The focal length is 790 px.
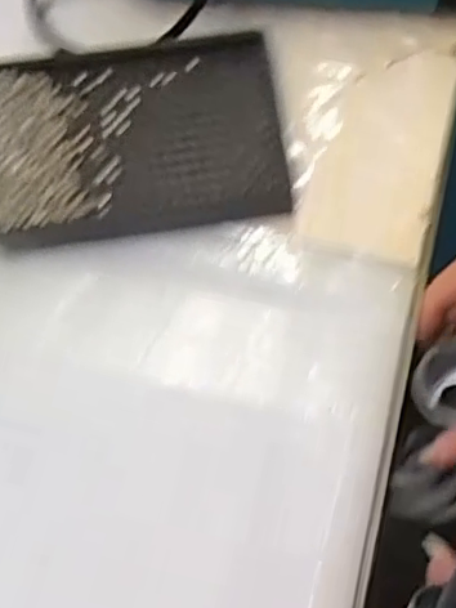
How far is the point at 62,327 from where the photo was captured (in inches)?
14.29

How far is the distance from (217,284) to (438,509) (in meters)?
0.142

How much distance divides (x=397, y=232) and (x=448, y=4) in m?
0.126

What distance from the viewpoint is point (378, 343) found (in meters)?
0.349

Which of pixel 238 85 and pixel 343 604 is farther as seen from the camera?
pixel 238 85

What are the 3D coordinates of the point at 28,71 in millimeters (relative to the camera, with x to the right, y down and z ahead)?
(-94, -111, 382)

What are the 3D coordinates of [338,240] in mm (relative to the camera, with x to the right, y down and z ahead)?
(51, -30, 365)

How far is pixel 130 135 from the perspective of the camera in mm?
374

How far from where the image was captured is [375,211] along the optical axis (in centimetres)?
37.0

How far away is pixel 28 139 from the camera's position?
1.223 feet

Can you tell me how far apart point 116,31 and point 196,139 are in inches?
3.34

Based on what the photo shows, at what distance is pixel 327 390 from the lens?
1.133ft

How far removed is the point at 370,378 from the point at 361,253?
0.193 ft

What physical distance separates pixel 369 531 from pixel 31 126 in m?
0.240

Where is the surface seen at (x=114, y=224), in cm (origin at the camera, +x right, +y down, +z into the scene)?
(-5.1, -3.6, 36.3)

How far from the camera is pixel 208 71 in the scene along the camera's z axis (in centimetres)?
37.8

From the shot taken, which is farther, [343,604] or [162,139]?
[162,139]

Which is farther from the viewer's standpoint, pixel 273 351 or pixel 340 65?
pixel 340 65

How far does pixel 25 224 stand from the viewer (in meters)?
0.358

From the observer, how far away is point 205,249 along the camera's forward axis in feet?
1.204

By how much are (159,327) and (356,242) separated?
9.9cm
